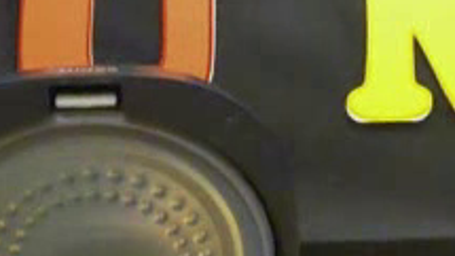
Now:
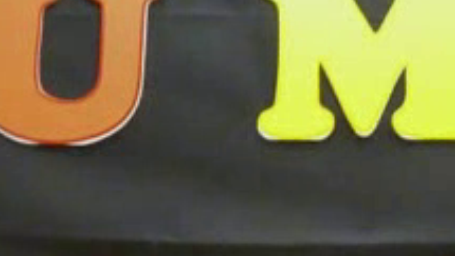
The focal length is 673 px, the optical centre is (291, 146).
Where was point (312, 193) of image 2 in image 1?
[410, 181]
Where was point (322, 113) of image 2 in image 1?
[418, 90]
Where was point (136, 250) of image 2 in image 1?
hidden
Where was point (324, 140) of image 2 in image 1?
[422, 121]
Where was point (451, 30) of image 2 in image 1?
out of view
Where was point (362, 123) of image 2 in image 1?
out of view
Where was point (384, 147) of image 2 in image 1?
out of view
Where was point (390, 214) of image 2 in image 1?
out of view
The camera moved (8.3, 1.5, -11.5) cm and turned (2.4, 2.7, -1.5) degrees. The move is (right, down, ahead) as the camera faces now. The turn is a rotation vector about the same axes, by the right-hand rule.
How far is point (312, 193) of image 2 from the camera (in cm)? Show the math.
Same point in image 1: (410, 181)
Lens distortion: too large to triangulate
Estimated depth ~ 99.6 cm
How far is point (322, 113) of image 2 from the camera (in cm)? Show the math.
Same point in image 1: (418, 90)
Lens distortion: too large to triangulate
Estimated depth ~ 100.5 cm
